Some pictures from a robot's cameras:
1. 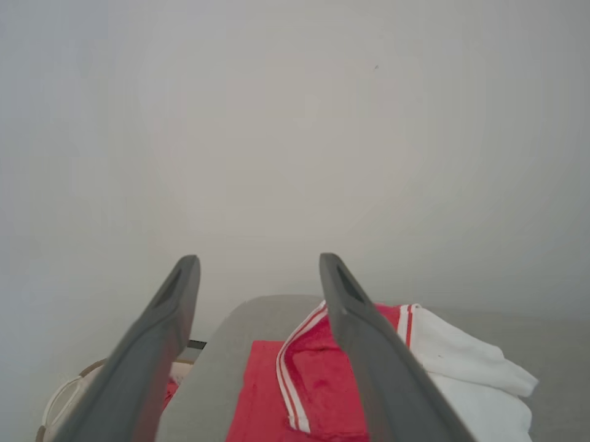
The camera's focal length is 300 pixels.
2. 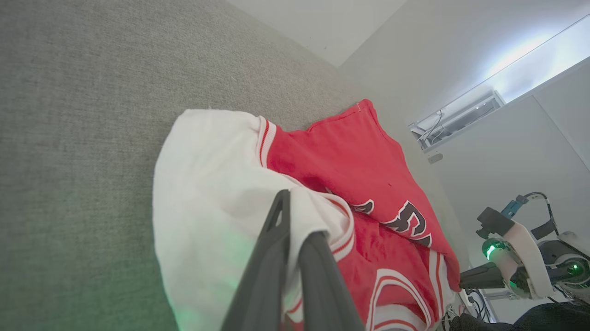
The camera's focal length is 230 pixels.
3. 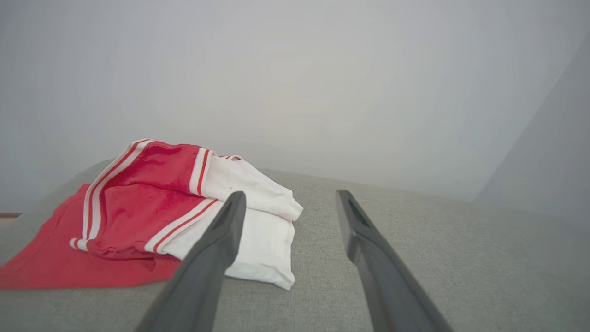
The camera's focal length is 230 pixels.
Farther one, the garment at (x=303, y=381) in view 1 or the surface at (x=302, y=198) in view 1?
The surface at (x=302, y=198) in view 1.
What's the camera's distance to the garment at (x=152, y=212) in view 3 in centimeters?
23.4cm.
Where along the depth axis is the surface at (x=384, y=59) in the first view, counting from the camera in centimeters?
51.4cm.
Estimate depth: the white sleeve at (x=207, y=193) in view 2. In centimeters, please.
11.9cm.
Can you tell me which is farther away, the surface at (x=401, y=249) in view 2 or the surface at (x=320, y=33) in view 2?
The surface at (x=320, y=33) in view 2.
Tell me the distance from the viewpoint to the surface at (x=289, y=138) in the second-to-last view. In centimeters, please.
18.3cm.
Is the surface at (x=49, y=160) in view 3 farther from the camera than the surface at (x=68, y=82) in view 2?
Yep.
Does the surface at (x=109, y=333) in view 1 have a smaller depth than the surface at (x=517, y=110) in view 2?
Yep.
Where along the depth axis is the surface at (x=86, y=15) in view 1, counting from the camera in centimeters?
54.2cm.
